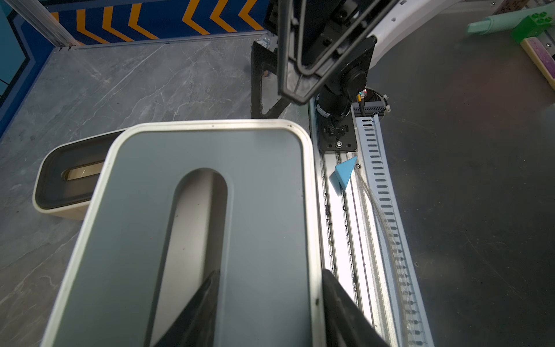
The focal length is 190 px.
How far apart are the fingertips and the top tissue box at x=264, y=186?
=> around 44 millimetres
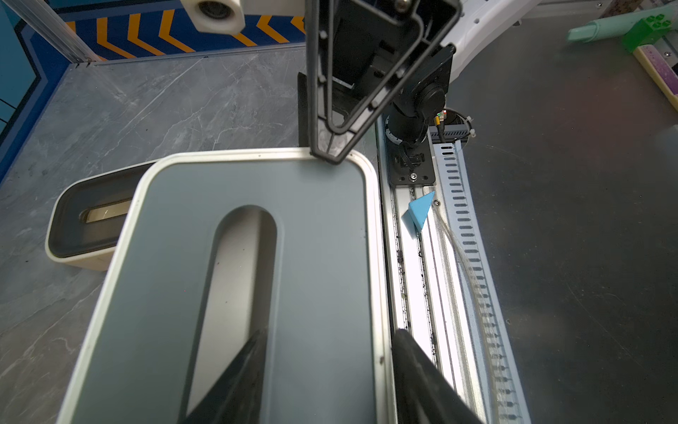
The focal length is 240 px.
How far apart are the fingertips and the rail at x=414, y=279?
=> around 260 millimetres
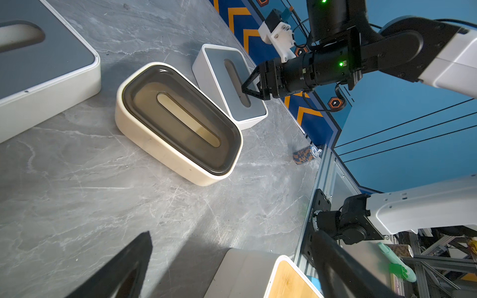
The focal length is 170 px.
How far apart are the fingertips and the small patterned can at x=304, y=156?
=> around 437 millimetres
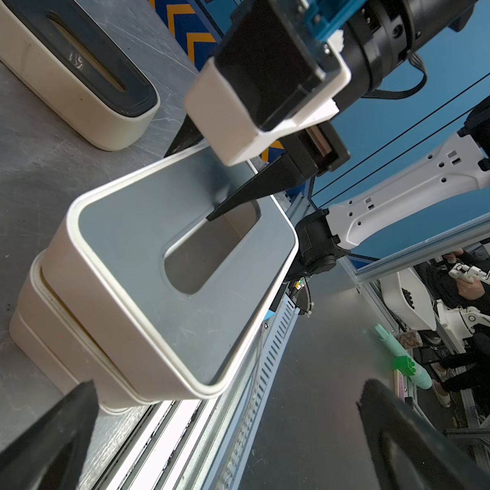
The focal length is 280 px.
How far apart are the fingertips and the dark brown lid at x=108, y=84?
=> around 385 millimetres
